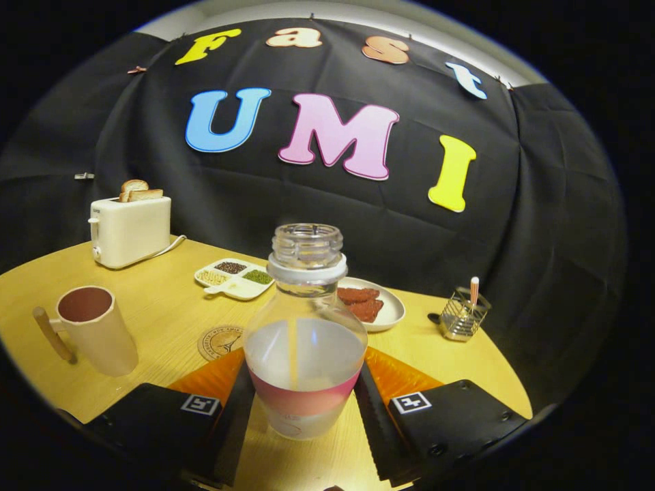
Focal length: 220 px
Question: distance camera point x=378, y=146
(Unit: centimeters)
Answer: approximately 64.8 cm

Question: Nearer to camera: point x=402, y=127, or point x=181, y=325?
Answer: point x=181, y=325

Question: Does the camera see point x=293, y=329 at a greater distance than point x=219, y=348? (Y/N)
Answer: N

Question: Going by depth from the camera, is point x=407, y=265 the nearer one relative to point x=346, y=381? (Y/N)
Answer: N

